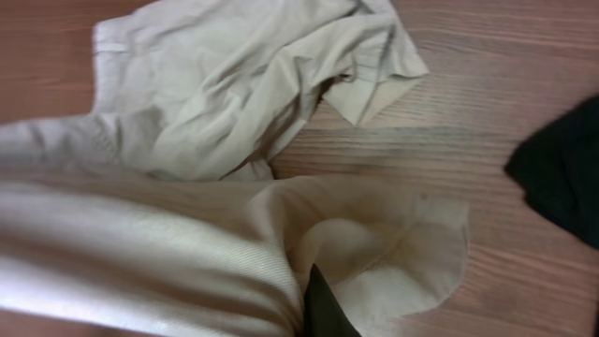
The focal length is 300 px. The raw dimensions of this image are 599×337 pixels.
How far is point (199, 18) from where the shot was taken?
1.307ft

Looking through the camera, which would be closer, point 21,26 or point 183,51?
point 183,51

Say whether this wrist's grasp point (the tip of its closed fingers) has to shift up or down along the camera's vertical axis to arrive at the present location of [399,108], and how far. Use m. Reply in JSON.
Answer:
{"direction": "up", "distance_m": 0.103}

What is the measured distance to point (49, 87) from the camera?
537 millimetres

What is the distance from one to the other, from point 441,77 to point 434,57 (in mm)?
23

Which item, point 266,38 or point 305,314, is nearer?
point 305,314

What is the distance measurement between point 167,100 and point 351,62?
0.254 m

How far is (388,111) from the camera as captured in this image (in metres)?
0.353

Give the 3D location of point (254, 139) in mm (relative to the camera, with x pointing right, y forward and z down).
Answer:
(-51, 363, -32)

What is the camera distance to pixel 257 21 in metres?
0.368

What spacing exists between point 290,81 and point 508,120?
9.25 inches

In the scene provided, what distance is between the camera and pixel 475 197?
32.8 centimetres

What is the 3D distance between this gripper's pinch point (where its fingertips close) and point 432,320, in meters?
0.332

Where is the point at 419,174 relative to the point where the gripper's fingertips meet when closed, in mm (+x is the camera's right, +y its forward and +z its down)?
(140, 251, -26)

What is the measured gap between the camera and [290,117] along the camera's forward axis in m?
0.375

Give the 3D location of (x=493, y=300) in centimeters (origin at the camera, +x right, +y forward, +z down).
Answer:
(21.5, 32.7, 14.5)

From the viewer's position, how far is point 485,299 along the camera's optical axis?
330 millimetres

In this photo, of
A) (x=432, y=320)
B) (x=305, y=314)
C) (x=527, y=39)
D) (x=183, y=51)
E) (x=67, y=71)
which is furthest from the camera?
(x=67, y=71)

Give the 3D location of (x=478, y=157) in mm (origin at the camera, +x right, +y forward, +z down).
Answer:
(196, 325, -10)

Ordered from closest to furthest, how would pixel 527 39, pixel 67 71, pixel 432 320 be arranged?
pixel 527 39 < pixel 432 320 < pixel 67 71

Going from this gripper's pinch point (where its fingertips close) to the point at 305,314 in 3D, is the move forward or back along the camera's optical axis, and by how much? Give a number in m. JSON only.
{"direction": "back", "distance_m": 0.030}

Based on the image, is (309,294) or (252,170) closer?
(309,294)

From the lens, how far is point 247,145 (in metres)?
0.367

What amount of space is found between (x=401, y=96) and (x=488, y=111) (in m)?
0.091

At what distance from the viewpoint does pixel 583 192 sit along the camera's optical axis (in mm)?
282

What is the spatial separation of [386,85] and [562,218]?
0.727 ft

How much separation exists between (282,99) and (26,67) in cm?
53.2
